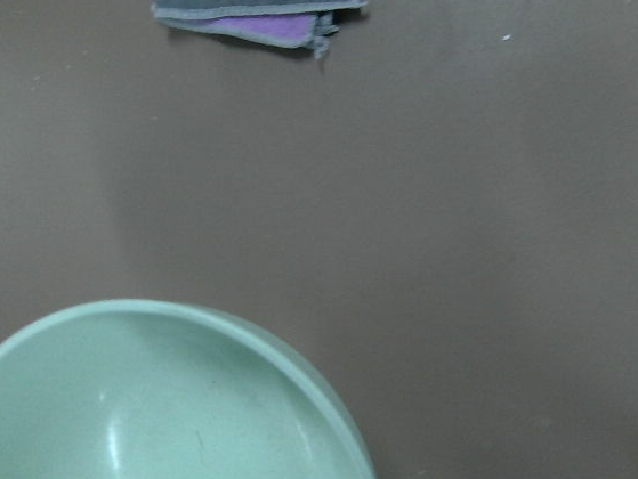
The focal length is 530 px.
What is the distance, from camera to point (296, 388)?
20.3 centimetres

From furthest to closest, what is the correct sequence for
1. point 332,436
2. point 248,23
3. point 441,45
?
point 248,23 > point 441,45 > point 332,436

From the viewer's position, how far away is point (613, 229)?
0.278 m

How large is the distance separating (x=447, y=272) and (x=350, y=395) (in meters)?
0.097

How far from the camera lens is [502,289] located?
29.6 cm

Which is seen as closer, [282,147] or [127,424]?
[127,424]

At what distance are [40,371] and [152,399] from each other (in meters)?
0.043

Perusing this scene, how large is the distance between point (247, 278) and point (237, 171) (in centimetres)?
6.9

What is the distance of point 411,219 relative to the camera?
0.309m

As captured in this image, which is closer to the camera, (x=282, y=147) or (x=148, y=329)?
(x=148, y=329)

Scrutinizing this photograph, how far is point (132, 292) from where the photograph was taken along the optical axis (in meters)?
0.367

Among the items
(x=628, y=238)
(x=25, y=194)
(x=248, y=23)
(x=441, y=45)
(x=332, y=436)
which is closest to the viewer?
(x=332, y=436)

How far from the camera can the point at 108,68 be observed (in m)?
0.366

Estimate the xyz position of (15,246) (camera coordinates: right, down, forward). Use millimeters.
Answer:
(-224, 6, 395)

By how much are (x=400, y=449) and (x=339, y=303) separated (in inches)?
3.73

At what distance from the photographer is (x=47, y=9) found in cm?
38.0

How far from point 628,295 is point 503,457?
114 millimetres

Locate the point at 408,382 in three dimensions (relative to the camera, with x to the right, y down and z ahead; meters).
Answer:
(0.053, 0.086, 0.313)

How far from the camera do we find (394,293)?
1.030ft

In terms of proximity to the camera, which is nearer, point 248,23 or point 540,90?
point 540,90

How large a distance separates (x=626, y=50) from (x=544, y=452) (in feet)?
0.731

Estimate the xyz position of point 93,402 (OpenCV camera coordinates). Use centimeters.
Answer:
(-8.8, 6.3, 20.7)

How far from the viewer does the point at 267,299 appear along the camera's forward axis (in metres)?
0.338
